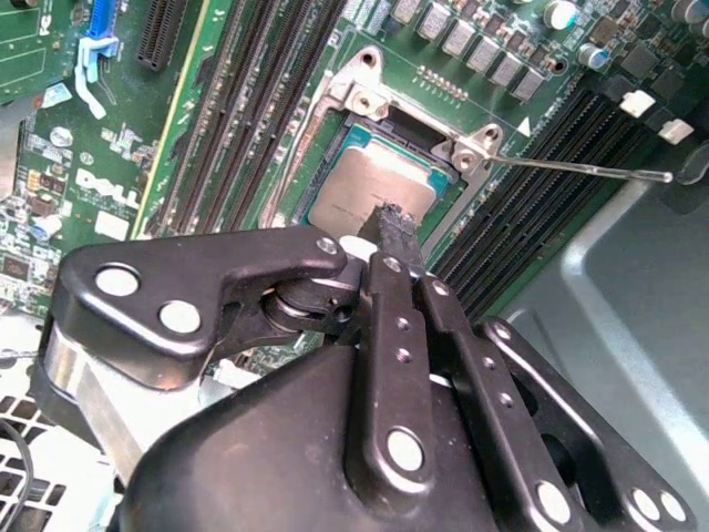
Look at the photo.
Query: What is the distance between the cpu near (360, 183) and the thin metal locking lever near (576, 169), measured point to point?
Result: 7.8cm
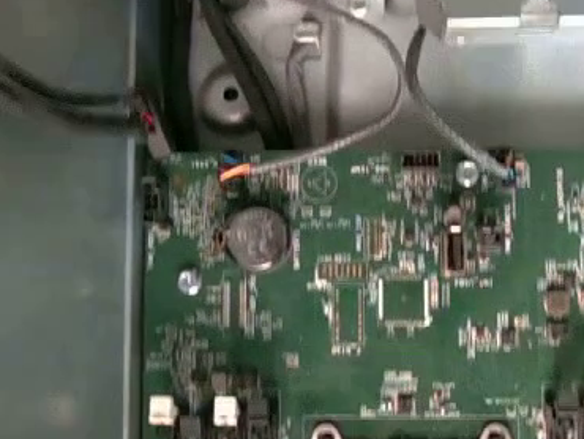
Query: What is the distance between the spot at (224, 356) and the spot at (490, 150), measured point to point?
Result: 11.3cm
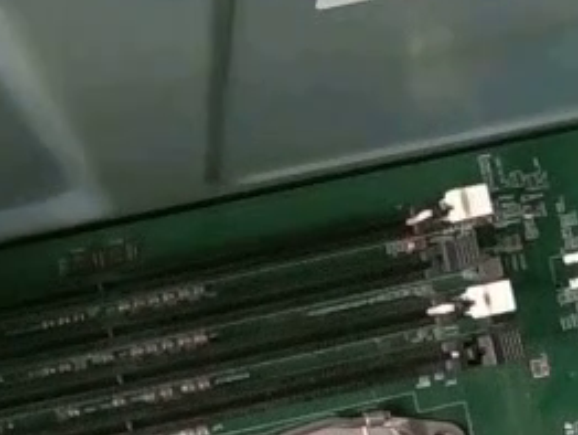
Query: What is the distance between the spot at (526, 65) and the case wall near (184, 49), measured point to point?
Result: 7.0cm
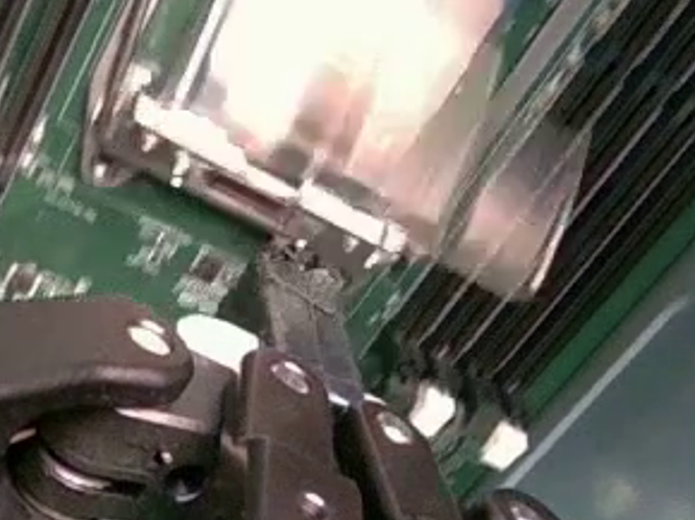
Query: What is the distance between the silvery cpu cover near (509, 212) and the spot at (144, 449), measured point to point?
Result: 11.7cm
